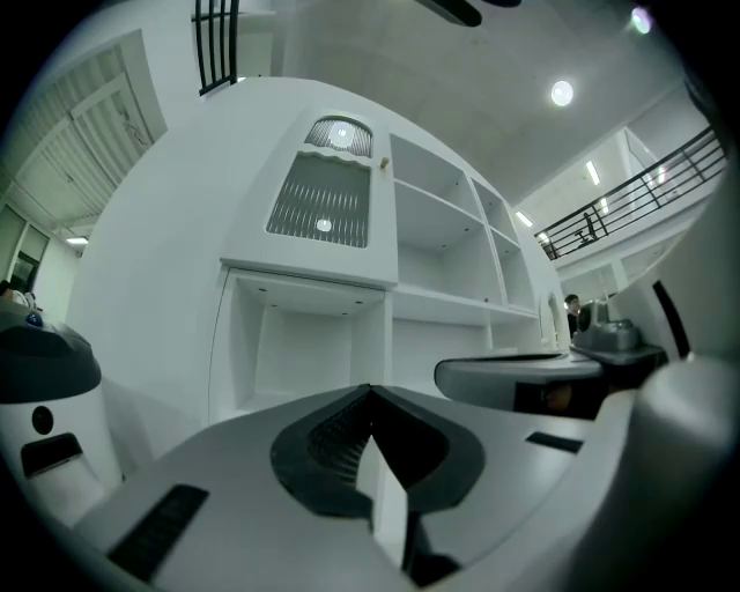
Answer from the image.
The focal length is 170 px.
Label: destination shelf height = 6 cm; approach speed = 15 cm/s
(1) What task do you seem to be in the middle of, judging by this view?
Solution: Unclear; perhaps approaching a cabinet
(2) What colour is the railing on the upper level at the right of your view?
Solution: Black
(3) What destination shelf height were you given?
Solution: 6 cm
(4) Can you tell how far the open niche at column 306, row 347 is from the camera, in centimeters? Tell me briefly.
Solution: The distance between the lens and the open niche at column 306, row 347 is 47.6 centimetres.
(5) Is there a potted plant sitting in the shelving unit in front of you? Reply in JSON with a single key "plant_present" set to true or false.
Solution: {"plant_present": false}
